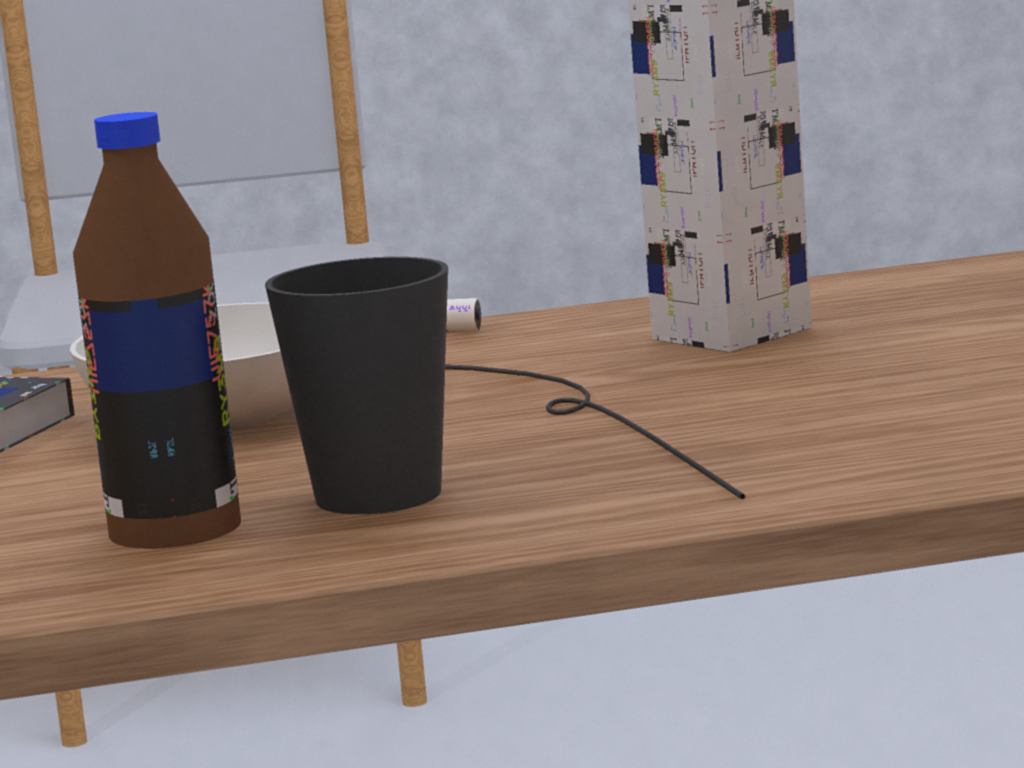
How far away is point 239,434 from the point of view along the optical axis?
1390mm

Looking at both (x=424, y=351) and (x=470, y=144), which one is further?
(x=470, y=144)

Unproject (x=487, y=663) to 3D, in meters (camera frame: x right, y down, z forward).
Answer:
(-0.029, 0.326, 2.882)

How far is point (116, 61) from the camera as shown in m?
2.954

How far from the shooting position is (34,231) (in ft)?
9.772

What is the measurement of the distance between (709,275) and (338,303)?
14.36 inches

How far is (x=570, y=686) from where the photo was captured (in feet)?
9.146

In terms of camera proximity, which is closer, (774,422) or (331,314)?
(331,314)

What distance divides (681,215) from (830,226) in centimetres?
316.3

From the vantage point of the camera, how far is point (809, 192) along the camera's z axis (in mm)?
4587

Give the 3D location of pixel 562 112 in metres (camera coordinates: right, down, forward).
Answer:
(0.092, -0.494, 4.501)

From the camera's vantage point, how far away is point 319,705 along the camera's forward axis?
2795mm

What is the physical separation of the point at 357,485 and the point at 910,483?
0.268 m

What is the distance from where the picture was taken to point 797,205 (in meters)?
1.504

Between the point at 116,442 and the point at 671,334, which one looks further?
the point at 671,334

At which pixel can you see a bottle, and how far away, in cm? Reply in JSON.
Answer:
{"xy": [153, 350], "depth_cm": 116.6}

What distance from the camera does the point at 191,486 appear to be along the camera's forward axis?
1185 mm

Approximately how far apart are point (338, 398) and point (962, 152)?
139.98 inches
